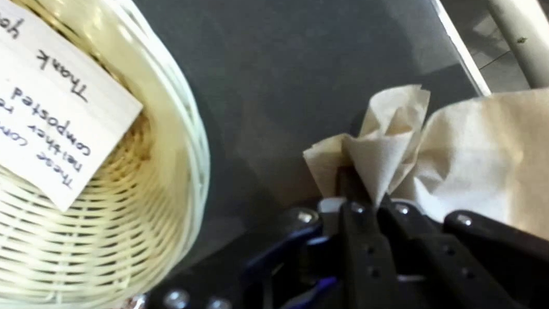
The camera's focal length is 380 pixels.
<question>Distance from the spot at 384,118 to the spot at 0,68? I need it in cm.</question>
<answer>17.3 cm</answer>
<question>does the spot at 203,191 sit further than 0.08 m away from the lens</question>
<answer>yes</answer>
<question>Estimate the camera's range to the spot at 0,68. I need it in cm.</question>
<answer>18.0 cm</answer>
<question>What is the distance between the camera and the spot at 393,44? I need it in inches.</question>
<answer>6.7 in</answer>
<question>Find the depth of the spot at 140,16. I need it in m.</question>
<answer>0.131 m</answer>
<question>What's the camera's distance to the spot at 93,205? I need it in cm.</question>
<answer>20.3 cm</answer>
